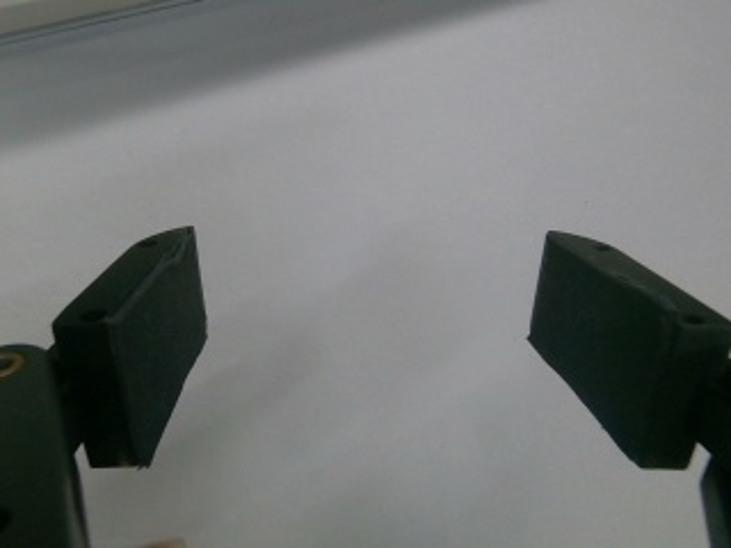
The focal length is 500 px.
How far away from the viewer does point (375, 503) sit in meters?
0.133

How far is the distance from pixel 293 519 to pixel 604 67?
0.243 metres

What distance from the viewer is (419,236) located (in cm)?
17.6

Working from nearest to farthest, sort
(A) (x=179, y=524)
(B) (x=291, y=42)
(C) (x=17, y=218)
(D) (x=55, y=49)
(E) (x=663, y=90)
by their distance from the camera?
(A) (x=179, y=524), (C) (x=17, y=218), (D) (x=55, y=49), (B) (x=291, y=42), (E) (x=663, y=90)

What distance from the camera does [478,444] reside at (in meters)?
0.148

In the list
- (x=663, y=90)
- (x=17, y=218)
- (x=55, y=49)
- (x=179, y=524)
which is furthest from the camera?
(x=663, y=90)

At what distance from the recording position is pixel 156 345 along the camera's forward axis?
8.1 centimetres

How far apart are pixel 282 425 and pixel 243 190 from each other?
78 mm

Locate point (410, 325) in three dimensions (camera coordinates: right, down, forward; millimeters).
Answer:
(14, 16, 159)

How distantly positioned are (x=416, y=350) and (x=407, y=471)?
3.6 centimetres

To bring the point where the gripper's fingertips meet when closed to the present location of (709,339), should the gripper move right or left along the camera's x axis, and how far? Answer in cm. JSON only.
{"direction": "right", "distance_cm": 5.2}

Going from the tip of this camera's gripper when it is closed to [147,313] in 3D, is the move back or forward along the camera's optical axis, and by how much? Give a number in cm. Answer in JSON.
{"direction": "back", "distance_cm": 3.0}

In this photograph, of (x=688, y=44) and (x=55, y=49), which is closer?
(x=55, y=49)

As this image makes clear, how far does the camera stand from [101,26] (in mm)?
182

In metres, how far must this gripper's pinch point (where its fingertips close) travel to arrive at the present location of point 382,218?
0.070

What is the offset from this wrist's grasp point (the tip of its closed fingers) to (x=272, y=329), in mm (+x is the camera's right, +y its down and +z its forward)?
(-26, 21, 40)

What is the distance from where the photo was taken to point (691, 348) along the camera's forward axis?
76 millimetres

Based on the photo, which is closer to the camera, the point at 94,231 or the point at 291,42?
the point at 94,231

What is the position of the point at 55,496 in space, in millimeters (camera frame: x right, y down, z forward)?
(-32, 23, 49)

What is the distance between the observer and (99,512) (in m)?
0.115

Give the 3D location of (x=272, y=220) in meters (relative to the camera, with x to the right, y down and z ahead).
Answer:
(-0.031, -0.018, 0.164)

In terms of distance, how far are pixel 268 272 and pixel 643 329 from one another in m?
0.105

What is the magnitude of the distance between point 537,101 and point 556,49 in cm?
4.0

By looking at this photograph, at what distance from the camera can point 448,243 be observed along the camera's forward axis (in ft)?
0.583

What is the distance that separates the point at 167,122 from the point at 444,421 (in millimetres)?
136

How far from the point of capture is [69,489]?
0.051 meters

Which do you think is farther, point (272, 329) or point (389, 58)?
point (389, 58)
